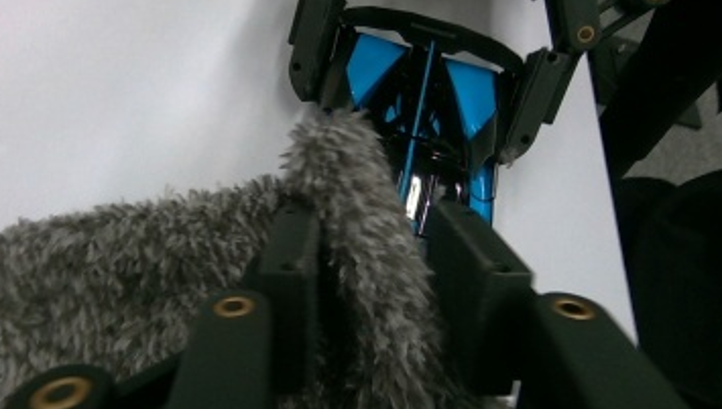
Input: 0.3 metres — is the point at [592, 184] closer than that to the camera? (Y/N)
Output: Y
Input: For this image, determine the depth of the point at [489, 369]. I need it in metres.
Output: 0.075 metres
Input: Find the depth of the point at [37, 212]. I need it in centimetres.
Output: 13.5 centimetres
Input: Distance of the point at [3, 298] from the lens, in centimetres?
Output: 9.5 centimetres
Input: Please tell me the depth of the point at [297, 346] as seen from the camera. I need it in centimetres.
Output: 7.1 centimetres
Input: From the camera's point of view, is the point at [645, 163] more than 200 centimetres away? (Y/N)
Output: N
